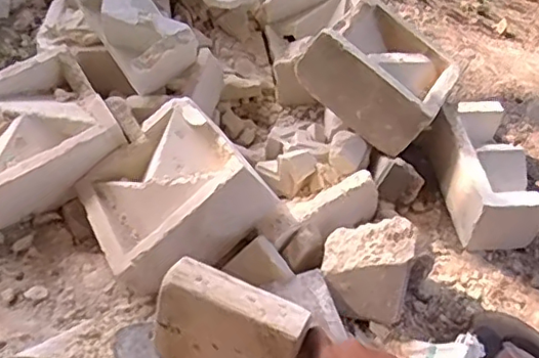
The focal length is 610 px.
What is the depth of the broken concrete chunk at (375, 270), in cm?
74.9
